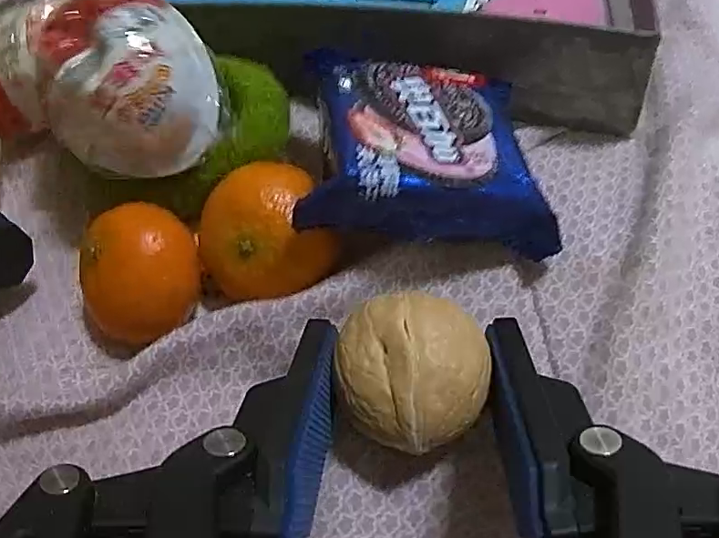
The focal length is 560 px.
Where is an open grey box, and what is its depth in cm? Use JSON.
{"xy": [592, 74], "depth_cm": 17.1}
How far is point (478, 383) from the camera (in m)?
0.101
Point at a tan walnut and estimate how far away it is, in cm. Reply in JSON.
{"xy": [412, 371], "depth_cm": 9.8}
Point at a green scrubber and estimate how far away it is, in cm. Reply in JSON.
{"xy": [247, 110], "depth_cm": 16.6}
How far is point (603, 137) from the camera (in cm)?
18.3
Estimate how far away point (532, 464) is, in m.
0.075
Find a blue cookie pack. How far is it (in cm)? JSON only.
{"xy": [425, 155], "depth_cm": 13.7}
